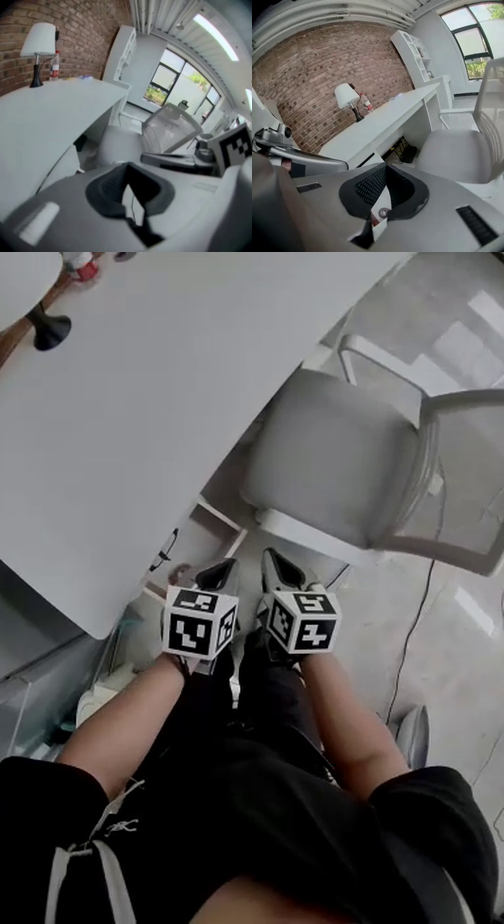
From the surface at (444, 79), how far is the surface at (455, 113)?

~1011 mm

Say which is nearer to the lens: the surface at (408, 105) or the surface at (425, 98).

Going with the surface at (408, 105).

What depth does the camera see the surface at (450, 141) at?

About 369 mm from the camera.

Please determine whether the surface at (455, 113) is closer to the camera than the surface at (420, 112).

yes

